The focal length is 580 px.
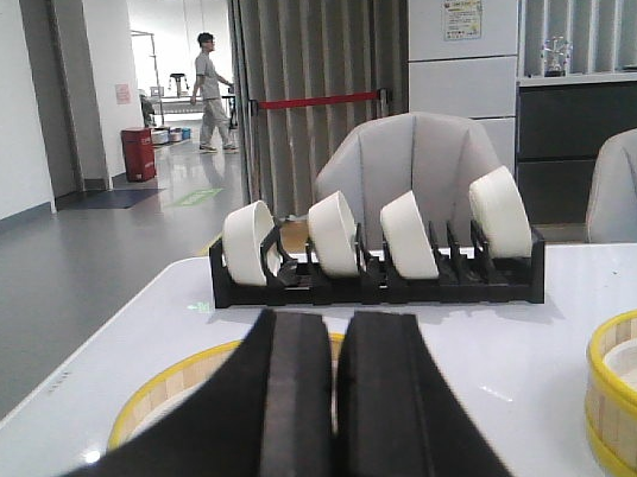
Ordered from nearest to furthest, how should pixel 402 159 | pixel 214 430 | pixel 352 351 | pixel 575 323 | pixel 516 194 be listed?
1. pixel 214 430
2. pixel 352 351
3. pixel 575 323
4. pixel 516 194
5. pixel 402 159

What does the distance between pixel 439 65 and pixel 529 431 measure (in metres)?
2.967

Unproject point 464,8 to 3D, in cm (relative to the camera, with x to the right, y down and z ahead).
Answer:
(77.3, -122.1, 305.8)

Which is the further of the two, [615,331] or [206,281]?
[206,281]

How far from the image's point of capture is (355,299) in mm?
718

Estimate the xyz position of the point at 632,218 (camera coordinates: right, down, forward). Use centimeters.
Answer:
(53.8, -3.4, 98.9)

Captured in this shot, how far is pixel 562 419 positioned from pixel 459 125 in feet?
3.753

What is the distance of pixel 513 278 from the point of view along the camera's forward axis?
702 millimetres

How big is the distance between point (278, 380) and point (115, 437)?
0.336 metres

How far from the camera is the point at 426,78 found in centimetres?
320.4

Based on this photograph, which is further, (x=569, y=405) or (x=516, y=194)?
(x=516, y=194)

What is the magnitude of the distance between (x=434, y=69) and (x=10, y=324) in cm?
250.0

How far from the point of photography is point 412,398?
3.49 inches

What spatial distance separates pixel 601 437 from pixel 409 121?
124.6 cm

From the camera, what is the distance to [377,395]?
8.8 centimetres

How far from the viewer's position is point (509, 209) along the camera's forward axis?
2.230ft

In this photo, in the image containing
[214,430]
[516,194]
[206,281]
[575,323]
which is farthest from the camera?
[206,281]

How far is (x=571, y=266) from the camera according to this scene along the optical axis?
80.4cm

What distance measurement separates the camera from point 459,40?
3.108 m

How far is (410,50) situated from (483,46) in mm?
386

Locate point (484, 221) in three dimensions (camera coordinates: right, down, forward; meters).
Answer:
(0.200, -0.021, 0.699)

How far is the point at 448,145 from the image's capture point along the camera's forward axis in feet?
4.935

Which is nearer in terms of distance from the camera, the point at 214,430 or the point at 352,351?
the point at 214,430
